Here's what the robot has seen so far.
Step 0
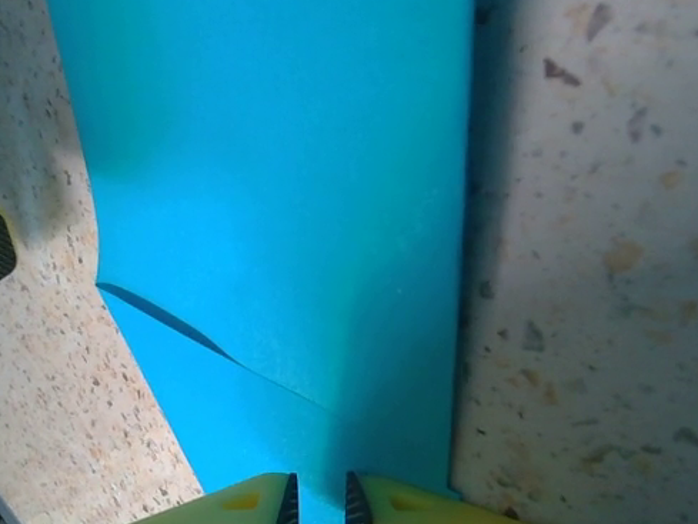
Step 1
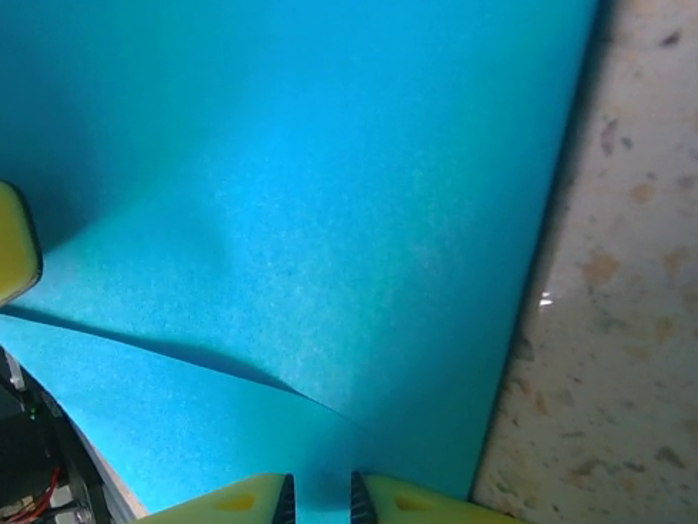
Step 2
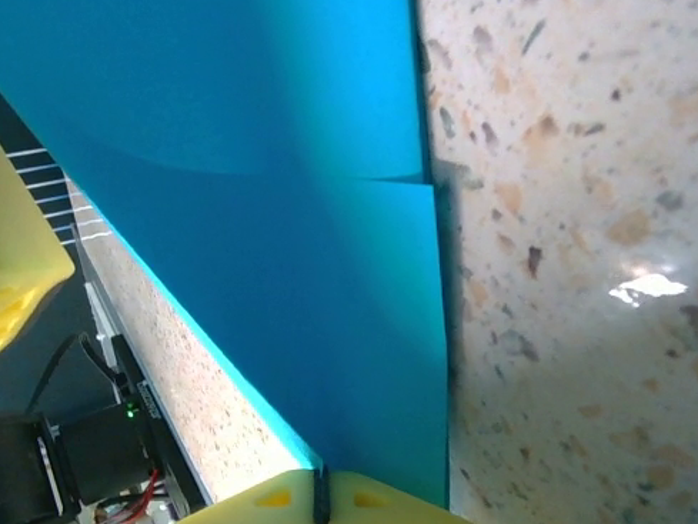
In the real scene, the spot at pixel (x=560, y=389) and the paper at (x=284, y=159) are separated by 4.9 cm, point to point.
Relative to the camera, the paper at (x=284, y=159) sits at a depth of 8.3 cm.
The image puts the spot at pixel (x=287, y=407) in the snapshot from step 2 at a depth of 9.0 cm.
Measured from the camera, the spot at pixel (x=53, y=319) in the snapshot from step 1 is 11.4 cm away.
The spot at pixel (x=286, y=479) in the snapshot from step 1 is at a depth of 8.5 cm.
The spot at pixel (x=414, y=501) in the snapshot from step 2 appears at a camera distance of 7.6 cm.
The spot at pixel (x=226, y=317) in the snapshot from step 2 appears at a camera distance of 8.8 cm.
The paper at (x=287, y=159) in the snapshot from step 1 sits 8.0 cm from the camera.
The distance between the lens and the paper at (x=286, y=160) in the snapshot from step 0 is 8.1 cm.
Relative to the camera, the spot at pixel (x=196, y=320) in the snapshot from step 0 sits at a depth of 10.9 cm.
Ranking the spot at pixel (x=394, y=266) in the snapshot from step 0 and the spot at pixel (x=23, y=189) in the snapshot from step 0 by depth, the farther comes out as the spot at pixel (x=23, y=189) in the snapshot from step 0.
